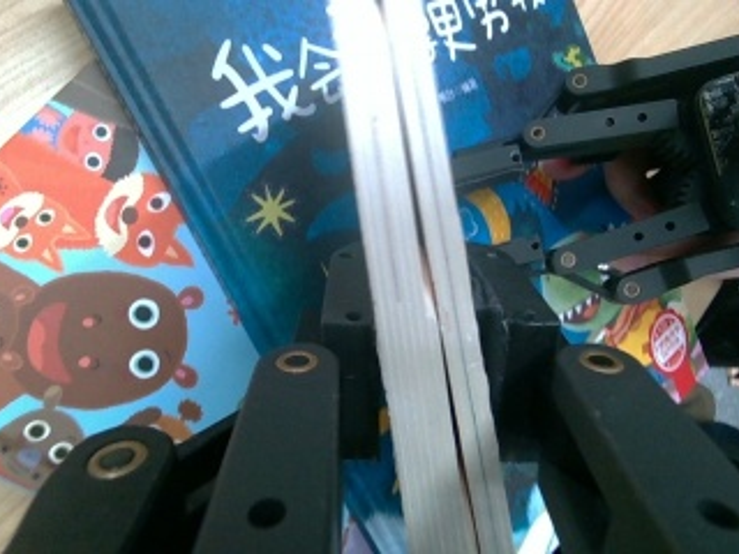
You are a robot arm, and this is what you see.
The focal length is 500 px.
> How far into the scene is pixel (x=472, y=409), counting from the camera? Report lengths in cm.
7.6
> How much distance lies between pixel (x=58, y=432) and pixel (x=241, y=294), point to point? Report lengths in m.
0.067
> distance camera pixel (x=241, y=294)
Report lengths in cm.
16.6
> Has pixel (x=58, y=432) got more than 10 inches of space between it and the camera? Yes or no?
no
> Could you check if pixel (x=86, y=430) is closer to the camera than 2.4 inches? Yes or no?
no
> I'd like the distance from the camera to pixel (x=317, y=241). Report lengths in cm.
17.9
